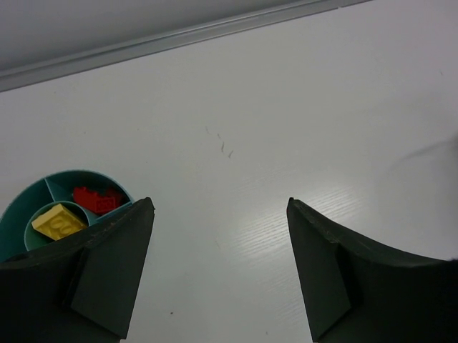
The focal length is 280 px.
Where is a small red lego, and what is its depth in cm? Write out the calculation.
Location: (91, 200)
Opposite edges: (74, 199), (119, 203)
Span in pixels = √((119 − 74)² + (203 − 199)²) = 45 px
Physical span ≈ 5.5 cm
Distance from the camera = focal length × physical span / span in pixels = 280 × 5.5 / 45 = 34.2 cm
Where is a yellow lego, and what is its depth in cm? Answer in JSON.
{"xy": [58, 223], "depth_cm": 28.0}
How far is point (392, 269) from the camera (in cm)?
5.5
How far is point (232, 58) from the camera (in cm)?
51.6
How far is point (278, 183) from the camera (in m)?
0.442
